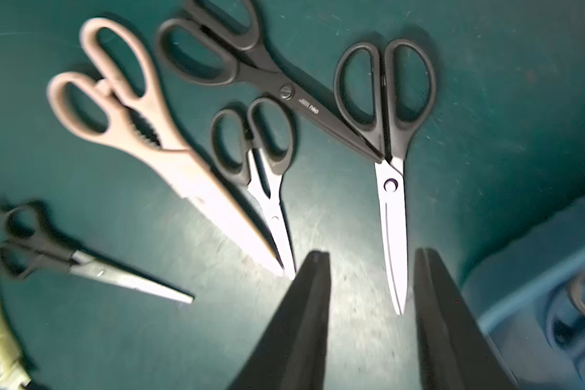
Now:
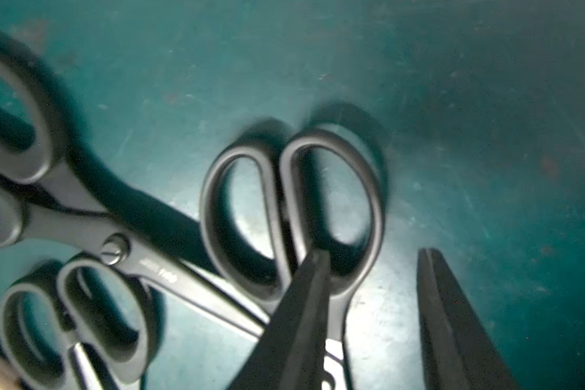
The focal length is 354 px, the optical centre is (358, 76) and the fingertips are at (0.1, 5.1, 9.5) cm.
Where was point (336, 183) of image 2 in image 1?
[410, 73]
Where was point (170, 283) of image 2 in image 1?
[314, 114]
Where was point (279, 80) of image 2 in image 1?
[383, 12]
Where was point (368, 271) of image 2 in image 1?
[424, 121]
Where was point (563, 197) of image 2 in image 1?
[538, 95]
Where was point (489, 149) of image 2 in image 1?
[498, 62]
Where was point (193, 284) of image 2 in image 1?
[325, 117]
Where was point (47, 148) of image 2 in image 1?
[257, 33]
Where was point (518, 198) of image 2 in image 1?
[512, 93]
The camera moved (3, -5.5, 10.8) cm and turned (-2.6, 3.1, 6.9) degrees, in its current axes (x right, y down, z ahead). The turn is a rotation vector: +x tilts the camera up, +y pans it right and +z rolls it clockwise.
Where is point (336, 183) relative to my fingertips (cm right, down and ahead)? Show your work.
Same point in image 1: (410, 73)
Lens distortion: small
Without the rotation = (410, 73) rotated by (2.6, -3.1, -6.9) degrees = (389, 52)
Disparity in y = 52 - 183 = -131 px
Pixels from centre = 52 - 76 = -24 px
Depth = (focal length × move down - pixels from centre × move ahead) / disparity = (354 × (-5.5) - (-24) × 10.8) / (-131) = (-1947 - (-259.2)) / (-131) = -1687.8 / (-131) = 12.9 cm
Right of the camera ≈ -0.8 cm
Down from the camera ≈ 3.7 cm
Offset = (right, down, depth) - fingertips = (-0.8, 3.7, 12.9) - (0.1, 5.1, 9.5) = (-0.9, -1.4, 3.4) cm
Between the fingers? no
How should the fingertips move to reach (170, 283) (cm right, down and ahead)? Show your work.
Same point in image 1: (314, 114)
Lens distortion: small
Without the rotation = (314, 114) rotated by (2.6, -3.1, -6.9) degrees = (299, 104)
Disparity in y = 104 - 283 = -179 px
Pixels from centre = 104 - 76 = 28 px
Depth = (focal length × move down - pixels from centre × move ahead) / disparity = (354 × (-5.5) - 28 × 10.8) / (-179) = (-1947 - 302.4) / (-179) = -2249.4 / (-179) = 12.6 cm
Right of the camera ≈ -6.7 cm
Down from the camera ≈ 6.9 cm
Offset = (right, down, depth) - fingertips = (-6.7, 6.9, 12.6) - (0.1, 5.1, 9.5) = (-6.8, 1.8, 3.1) cm
Between the fingers? no
